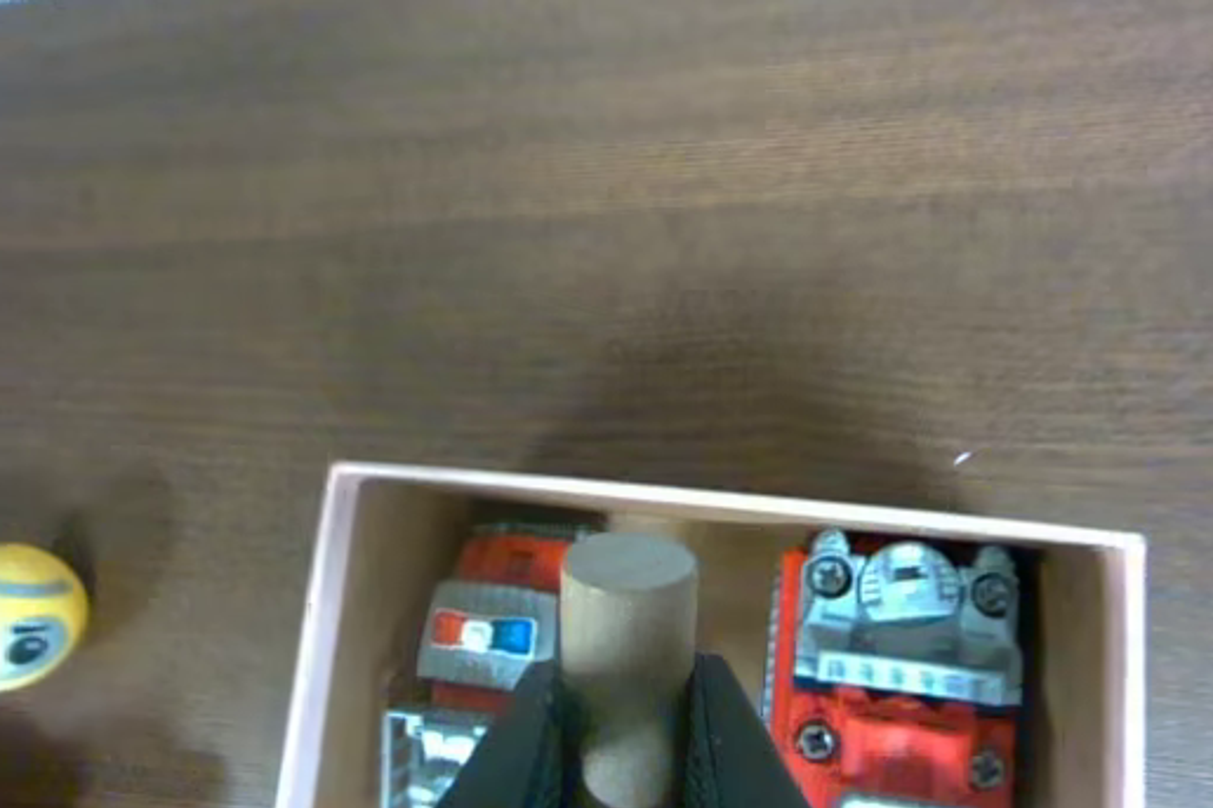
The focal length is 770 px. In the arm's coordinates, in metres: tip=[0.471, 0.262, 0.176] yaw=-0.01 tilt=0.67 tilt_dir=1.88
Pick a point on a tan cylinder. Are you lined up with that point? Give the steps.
Tan cylinder: at (630, 625)
Spot straight below the gripper: (601, 701)
Offset right in the image: about 0.007 m
Offset up in the image: about 0.010 m
Image right, in the arm's axes = (cos(yaw), sin(yaw)) = (cos(-0.01), sin(-0.01)) = (1.000, -0.010)
Image up, in the arm's axes = (-sin(yaw), cos(yaw)) = (0.010, 1.000)
Move = offset right * image right + offset up * image up = 0.007 * (1.000, -0.010) + 0.010 * (0.010, 1.000) = (0.007, 0.010) m
Goal = tip + move = (0.471, 0.262) + (0.007, 0.010) = (0.478, 0.272) m
Distance to move = sqrt(0.007^2 + 0.010^2) = 0.012 m
Lined up (within 0.02 m)? 0.012 < 0.02, so yes
